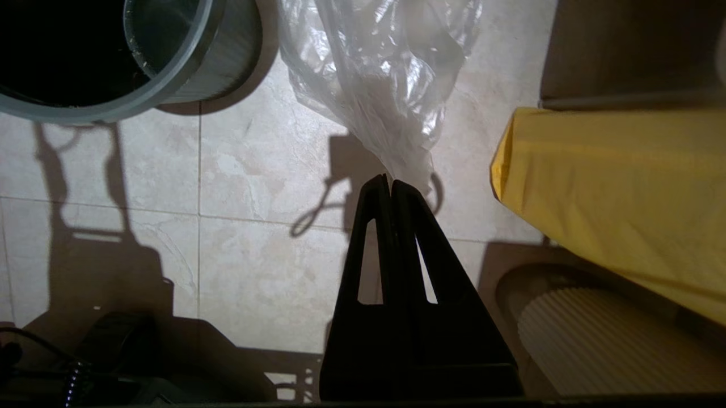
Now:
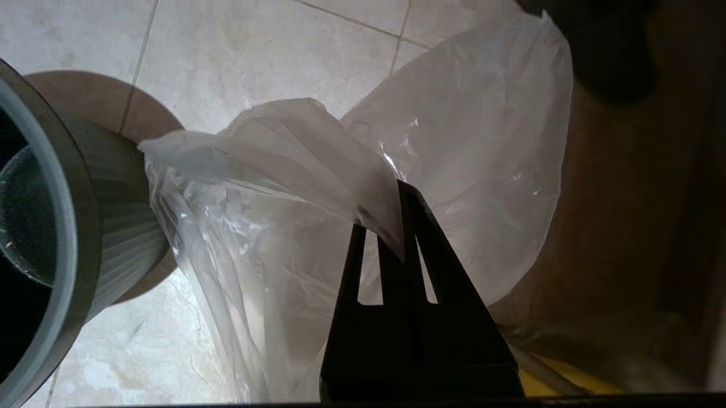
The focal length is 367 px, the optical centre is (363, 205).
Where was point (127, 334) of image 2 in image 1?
[242, 131]
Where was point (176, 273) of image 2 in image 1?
[269, 76]
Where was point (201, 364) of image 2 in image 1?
[302, 152]
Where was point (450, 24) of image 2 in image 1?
out of view
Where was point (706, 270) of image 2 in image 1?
out of view
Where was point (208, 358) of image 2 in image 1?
[306, 147]
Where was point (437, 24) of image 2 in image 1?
out of view
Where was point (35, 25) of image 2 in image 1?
out of view
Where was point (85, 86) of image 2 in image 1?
out of view
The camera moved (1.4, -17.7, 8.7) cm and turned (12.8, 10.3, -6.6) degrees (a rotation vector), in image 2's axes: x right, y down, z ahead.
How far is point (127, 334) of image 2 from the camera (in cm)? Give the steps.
Match in image 1: (242, 131)
Lens distortion: small
Corrected for the turn = (242, 131) rotated by (-12.8, -10.3, 6.6) degrees = (173, 194)
Disparity in y = 194 - 334 = -140 px
Pixels from centre = 194 - 205 = -11 px
Depth = (focal length * move down - pixels from centre * move ahead) / disparity = (367 * (-17.7) - (-11) * 8.7) / (-140) = (-6495.9 - (-95.7)) / (-140) = -6400.2 / (-140) = 45.7 cm
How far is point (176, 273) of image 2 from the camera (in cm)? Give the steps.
Match in image 1: (269, 76)
Lens distortion: small
Corrected for the turn = (269, 76) rotated by (-12.8, -10.3, 6.6) degrees = (213, 144)
Disparity in y = 144 - 273 = -129 px
Pixels from centre = 144 - 205 = -61 px
Depth = (focal length * move down - pixels from centre * move ahead) / disparity = (367 * (-17.7) - (-61) * 8.7) / (-129) = (-6495.9 - (-530.7)) / (-129) = -5965.2 / (-129) = 46.2 cm
